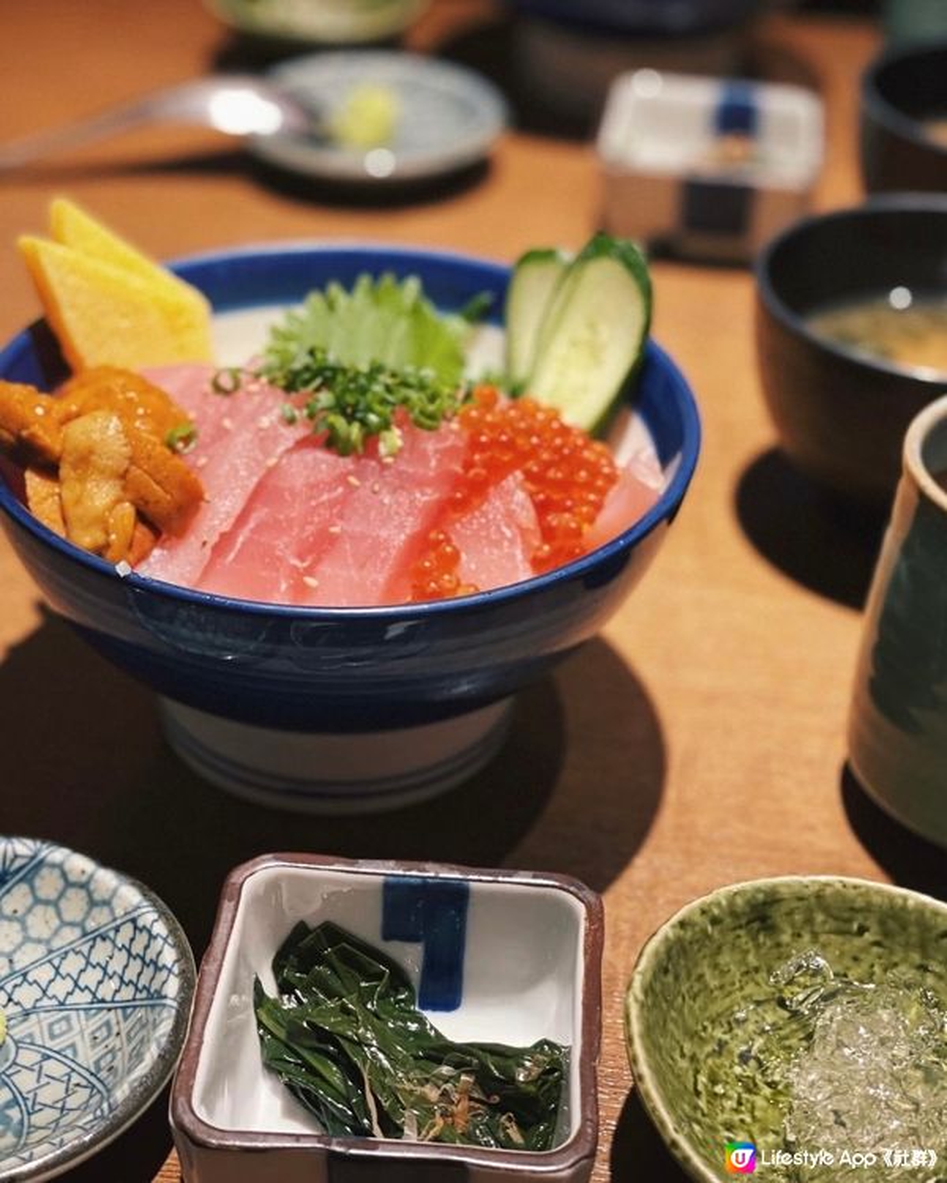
the small white dish @ (420, 126) actual length	9.9 centimeters
distance camera to the white square container @ (707, 161)	75.6 centimeters
depth to the small white dish @ (420, 126)	81.2 centimeters
